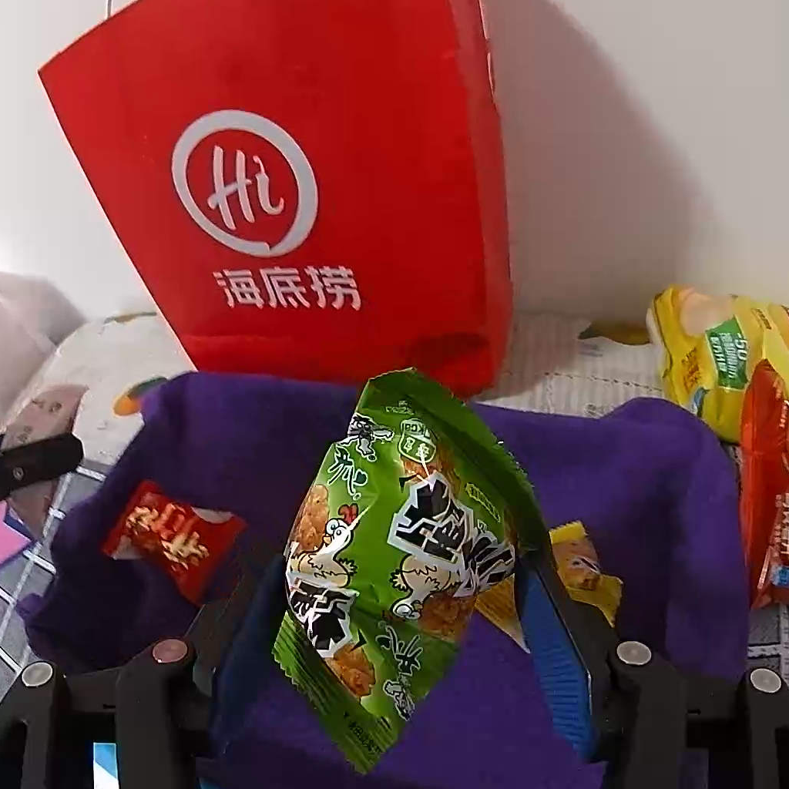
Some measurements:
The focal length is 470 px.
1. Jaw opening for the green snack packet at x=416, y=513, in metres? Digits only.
0.044
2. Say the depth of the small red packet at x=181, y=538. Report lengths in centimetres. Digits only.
23.6
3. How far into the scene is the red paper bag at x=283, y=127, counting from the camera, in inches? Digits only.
6.6
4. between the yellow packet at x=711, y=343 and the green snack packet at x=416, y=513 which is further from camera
yellow packet
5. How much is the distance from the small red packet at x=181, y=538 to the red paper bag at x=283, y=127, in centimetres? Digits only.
21.3
